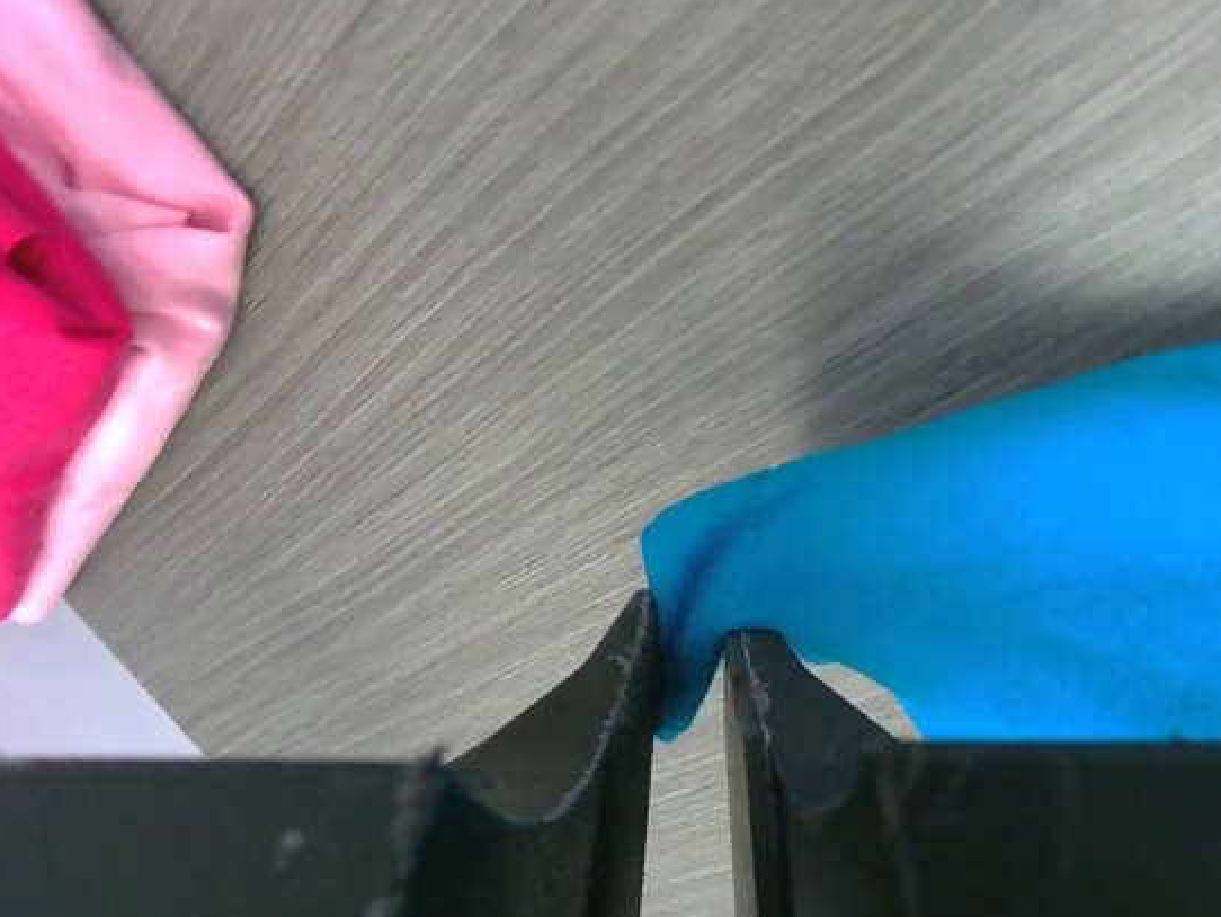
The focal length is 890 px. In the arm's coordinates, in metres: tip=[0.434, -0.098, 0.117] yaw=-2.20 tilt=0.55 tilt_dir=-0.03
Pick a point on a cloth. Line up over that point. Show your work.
Cloth: pixel (136, 183)
Spot straight below the gripper: (696, 613)
Offset right in the image ≈ -0.198 m
Offset up in the image ≈ 0.058 m
Image right, in the arm's axes = (cos(yaw), sin(yaw)) = (cos(-2.20), sin(-2.20)) = (-0.589, -0.808)
Image up, in the arm's axes = (-sin(yaw), cos(yaw)) = (0.808, -0.589)
Move = offset right * image right + offset up * image up = -0.198 * (-0.589, -0.808) + 0.058 * (0.808, -0.589) = (0.163, 0.126) m
New position = tip + move = (0.434, -0.098) + (0.163, 0.126) = (0.597, 0.028) m
Length of the move = sqrt(0.163^2 + 0.126^2) = 0.206 m
Lined up before the move (within 0.02 m)? 0.206 >= 0.02, so no
